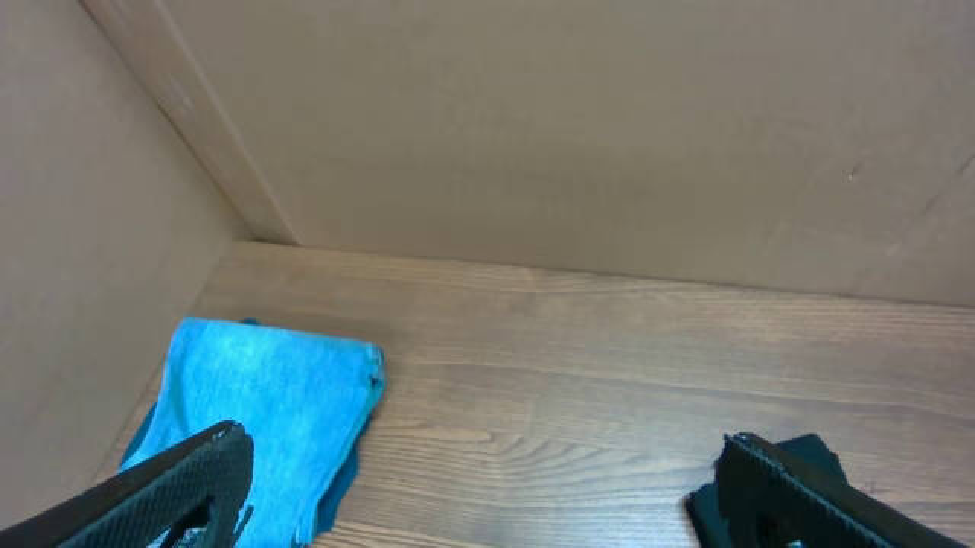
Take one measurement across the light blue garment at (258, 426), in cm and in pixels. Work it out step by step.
Physical size ~ 21.8 cm
Edge pixels: (161, 387), (343, 460)
Apparent size = sqrt((343 - 161)**2 + (460 - 387)**2) = 196 px
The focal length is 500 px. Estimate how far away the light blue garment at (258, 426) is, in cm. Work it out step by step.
Depth = focal length * physical size / apparent size = 500 * 21.8 / 196 = 55.6 cm
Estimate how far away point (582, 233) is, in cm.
66.8
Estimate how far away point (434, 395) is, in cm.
63.8
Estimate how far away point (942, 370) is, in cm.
61.5
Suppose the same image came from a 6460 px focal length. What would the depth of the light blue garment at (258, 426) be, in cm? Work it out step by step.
Depth = focal length * physical size / apparent size = 6460 * 21.8 / 196 = 718.5 cm
